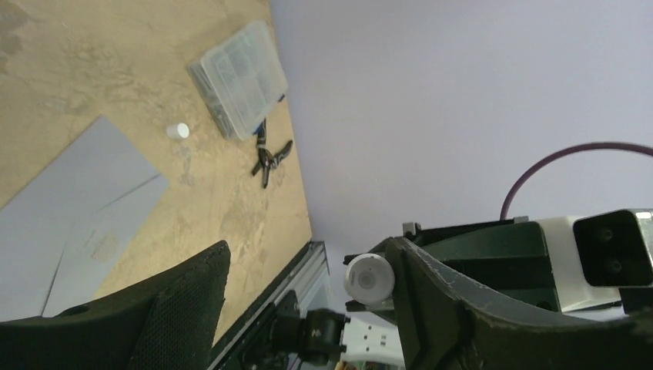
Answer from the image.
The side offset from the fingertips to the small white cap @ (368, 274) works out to 0.023 meters to the right.
